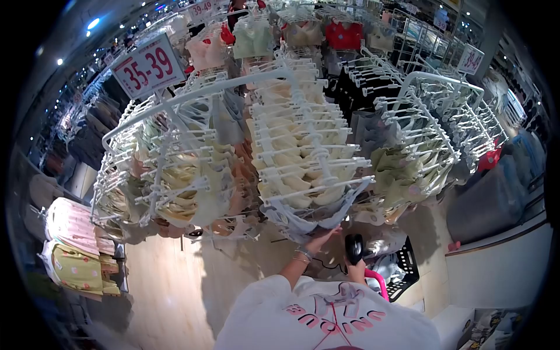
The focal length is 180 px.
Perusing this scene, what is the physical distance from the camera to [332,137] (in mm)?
514

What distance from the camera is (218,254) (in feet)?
4.678

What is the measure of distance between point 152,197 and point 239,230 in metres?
0.486

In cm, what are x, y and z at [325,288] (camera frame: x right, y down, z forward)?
(12.0, 31.0, 44.5)

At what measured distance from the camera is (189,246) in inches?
56.96

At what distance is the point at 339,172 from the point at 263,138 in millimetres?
232

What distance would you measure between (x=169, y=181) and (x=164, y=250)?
4.521 ft

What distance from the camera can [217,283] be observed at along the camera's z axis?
4.295ft

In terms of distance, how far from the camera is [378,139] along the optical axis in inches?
22.03

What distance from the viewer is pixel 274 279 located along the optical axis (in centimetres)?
45.8

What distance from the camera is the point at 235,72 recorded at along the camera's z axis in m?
1.425

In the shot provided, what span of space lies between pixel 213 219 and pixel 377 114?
2.105 ft

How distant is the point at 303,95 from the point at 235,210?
59.6 cm

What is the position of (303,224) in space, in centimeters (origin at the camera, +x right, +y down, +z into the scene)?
(5.6, 12.0, 48.2)

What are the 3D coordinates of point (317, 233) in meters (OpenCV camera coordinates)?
(0.110, 0.170, 0.562)

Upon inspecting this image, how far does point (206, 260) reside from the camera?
140.9 centimetres

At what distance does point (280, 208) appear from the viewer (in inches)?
16.67

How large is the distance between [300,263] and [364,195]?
28.96 inches
